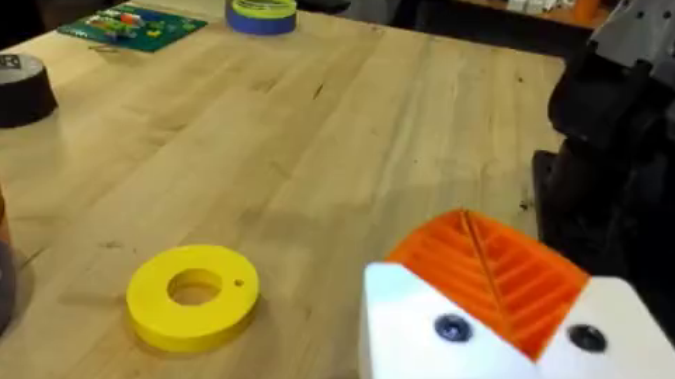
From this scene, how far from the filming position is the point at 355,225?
45.1cm

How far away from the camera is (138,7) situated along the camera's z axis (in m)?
0.905

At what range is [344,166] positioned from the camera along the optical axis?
531 mm

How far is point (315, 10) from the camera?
4.547 ft

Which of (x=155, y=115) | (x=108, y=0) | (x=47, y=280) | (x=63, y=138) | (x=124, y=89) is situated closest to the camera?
(x=47, y=280)

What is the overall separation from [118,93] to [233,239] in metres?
0.315

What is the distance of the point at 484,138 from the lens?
24.04 inches

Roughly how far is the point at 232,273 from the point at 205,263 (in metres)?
0.022

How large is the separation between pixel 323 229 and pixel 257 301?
0.098m

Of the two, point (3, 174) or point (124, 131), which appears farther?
point (124, 131)

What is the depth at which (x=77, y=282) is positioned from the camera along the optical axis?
1.206ft

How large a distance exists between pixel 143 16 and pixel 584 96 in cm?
70.5

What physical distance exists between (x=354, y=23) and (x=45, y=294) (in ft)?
2.407

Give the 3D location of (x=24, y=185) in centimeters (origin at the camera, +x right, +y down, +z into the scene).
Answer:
(-27.8, -0.3, 45.6)

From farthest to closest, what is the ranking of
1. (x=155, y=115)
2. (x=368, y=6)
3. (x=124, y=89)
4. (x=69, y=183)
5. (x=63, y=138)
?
1. (x=368, y=6)
2. (x=124, y=89)
3. (x=155, y=115)
4. (x=63, y=138)
5. (x=69, y=183)

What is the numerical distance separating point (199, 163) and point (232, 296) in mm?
200

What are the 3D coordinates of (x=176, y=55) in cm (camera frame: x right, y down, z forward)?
(-23.2, -19.2, 74.0)

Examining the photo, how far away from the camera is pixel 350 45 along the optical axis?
83.8cm

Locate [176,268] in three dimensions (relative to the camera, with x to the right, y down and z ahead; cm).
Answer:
(-11.6, 5.7, 36.6)

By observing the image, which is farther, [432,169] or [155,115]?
[155,115]

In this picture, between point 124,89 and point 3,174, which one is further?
point 124,89

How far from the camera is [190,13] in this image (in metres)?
0.896

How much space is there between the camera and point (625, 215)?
435 mm
